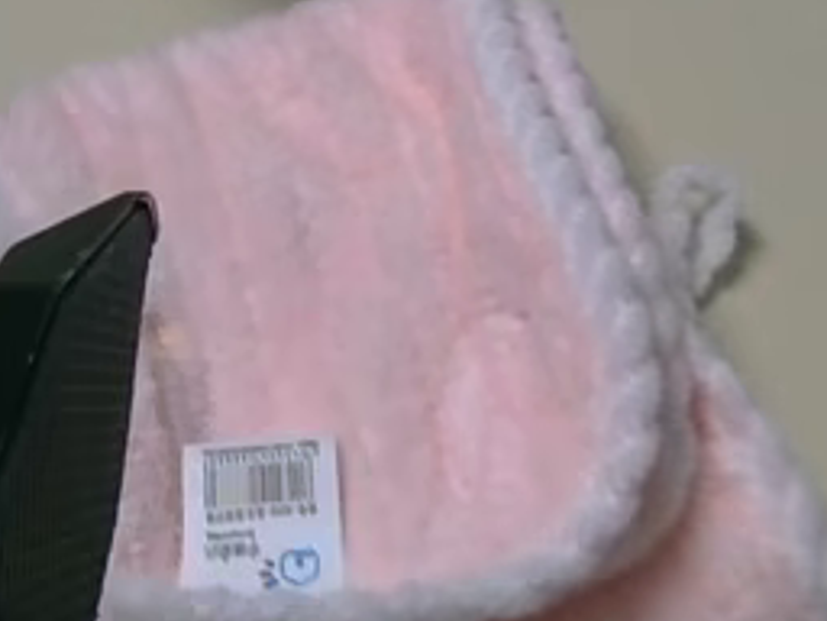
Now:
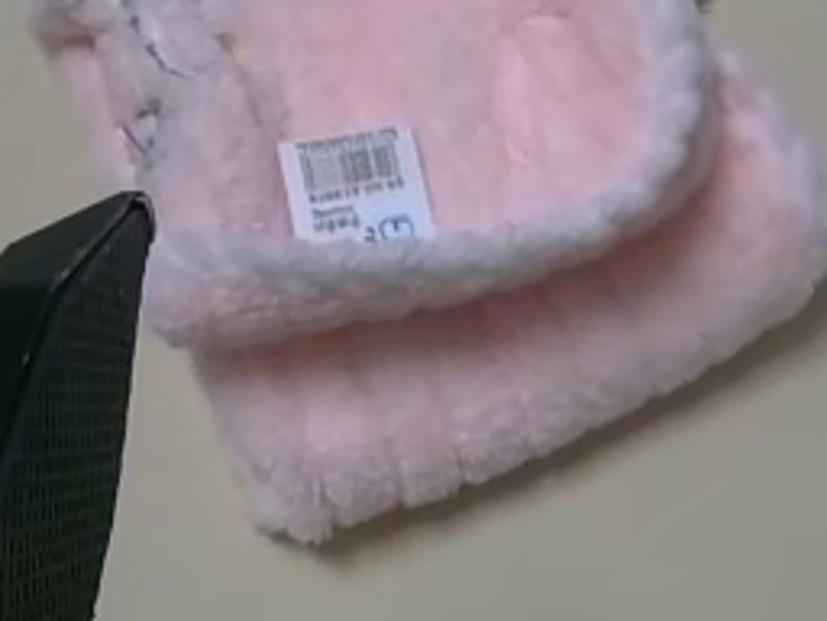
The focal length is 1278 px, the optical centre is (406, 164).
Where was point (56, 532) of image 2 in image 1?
on the gripper
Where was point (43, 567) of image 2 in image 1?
on the gripper
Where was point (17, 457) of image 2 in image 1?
on the gripper
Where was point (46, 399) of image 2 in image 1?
on the gripper
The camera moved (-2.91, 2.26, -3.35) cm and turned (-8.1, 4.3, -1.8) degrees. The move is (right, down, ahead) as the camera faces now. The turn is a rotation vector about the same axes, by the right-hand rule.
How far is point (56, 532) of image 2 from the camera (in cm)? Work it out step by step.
Same point in image 1: it moves with the camera, so can't triangulate
Estimated depth: about 10.0 cm
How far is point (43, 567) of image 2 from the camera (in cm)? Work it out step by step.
Same point in image 1: it moves with the camera, so can't triangulate
Estimated depth: about 9.7 cm
